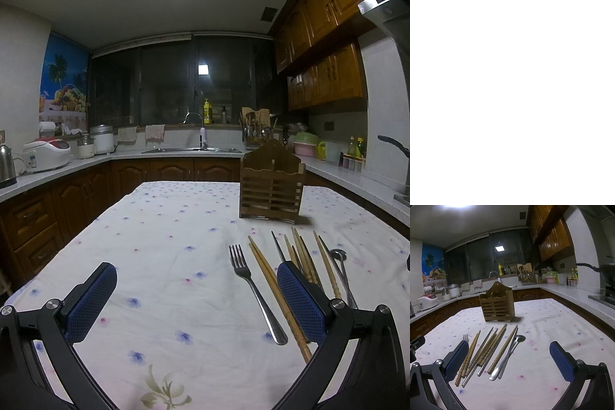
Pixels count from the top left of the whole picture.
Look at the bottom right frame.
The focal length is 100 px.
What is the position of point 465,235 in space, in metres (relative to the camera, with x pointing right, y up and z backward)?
(-1.091, 1.747, -1.637)

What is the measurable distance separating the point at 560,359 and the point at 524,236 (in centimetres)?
246.6

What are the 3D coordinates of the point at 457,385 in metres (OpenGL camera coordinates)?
(-0.115, -0.162, -0.129)

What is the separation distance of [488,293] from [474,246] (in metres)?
2.210

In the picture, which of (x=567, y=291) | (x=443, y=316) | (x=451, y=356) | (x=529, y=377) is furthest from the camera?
(x=443, y=316)

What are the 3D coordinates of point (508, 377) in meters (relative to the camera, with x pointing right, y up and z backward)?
(-0.006, -0.140, -0.157)

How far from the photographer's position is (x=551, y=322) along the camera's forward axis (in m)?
0.359

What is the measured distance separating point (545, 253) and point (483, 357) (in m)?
1.804

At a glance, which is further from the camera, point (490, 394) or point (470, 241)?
point (470, 241)

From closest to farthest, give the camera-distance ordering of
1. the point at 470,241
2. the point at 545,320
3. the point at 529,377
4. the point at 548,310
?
the point at 529,377, the point at 545,320, the point at 548,310, the point at 470,241

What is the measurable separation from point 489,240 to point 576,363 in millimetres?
2542

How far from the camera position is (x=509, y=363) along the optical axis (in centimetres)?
19.7

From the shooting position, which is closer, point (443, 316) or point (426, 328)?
point (426, 328)

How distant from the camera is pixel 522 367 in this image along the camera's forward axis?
181 mm

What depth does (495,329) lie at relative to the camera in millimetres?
373

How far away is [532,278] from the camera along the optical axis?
5.684 ft

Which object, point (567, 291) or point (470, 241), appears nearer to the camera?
point (567, 291)

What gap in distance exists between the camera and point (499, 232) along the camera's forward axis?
181.4 centimetres

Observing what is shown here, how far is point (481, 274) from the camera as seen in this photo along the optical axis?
83.24 inches

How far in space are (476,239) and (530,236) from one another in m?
1.280

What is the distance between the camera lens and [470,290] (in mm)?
2033

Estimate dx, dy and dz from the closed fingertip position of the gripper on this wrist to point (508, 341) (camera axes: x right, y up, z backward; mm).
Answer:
(-8, -60, -155)

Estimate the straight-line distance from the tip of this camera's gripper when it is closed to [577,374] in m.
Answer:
0.096

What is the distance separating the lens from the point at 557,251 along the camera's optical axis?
102.8cm

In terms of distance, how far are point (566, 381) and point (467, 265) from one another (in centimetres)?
258.6

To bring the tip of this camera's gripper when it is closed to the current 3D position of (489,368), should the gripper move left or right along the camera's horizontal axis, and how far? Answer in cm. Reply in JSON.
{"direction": "left", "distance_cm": 4.7}

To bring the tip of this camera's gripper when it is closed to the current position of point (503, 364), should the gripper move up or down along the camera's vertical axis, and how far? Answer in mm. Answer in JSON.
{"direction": "down", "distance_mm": 87}
